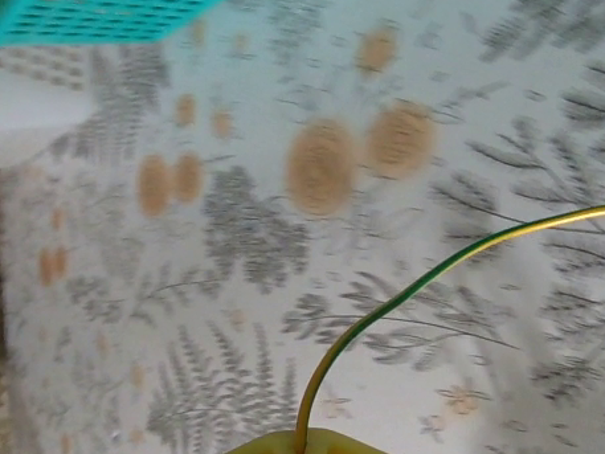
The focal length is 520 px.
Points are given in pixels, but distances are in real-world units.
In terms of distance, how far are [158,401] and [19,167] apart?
33.8cm

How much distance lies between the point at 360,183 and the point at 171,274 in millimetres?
155

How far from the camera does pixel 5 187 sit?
568 millimetres

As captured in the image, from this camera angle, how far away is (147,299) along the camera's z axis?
1.106ft

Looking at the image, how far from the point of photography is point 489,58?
174mm

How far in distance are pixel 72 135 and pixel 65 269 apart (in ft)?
0.375

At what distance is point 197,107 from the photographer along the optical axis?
11.69 inches

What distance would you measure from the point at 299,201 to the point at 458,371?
0.333ft

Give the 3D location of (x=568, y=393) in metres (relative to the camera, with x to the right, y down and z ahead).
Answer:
(0.080, 0.050, 0.153)

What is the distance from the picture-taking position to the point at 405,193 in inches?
7.73

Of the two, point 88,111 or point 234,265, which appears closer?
point 234,265

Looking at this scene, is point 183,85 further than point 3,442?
No

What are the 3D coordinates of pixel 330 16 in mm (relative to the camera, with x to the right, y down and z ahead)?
(12, -89, 225)

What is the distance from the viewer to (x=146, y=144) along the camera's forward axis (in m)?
0.339

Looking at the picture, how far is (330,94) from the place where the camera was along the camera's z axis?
0.737ft

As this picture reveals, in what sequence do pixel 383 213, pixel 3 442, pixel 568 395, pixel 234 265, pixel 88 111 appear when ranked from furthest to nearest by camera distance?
pixel 3 442, pixel 88 111, pixel 234 265, pixel 383 213, pixel 568 395

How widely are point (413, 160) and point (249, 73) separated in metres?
0.110

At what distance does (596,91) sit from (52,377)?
484 millimetres

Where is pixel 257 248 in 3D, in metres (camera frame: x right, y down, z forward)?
(-0.023, 0.011, 0.258)

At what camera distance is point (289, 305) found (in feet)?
0.791

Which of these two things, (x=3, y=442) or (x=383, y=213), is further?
(x=3, y=442)

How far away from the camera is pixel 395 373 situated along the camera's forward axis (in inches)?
7.78

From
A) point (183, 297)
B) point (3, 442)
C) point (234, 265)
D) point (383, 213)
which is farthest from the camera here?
point (3, 442)
